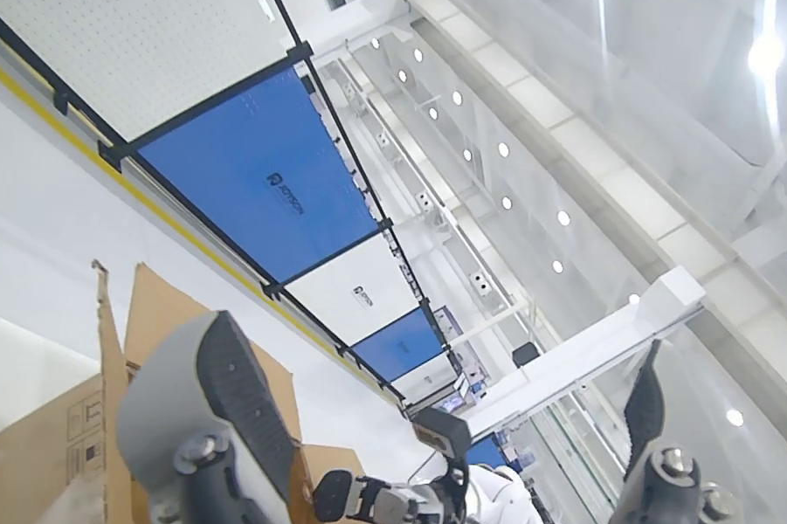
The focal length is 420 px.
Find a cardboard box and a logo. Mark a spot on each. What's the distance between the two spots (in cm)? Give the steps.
Cardboard box: pixel (61, 520), depth: about 29.1 cm
Logo: pixel (279, 184), depth: about 272.5 cm
Gap across the image: about 134.5 cm
Depth gap = 272.5 - 29.1 = 243.4 cm
Distance = sqrt(gap across the image^2 + depth gap^2) = sqrt(134.5^2 + 243.4^2) = 278.1 cm
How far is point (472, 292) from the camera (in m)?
9.475
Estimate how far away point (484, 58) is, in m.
8.804
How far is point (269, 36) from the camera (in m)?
2.022
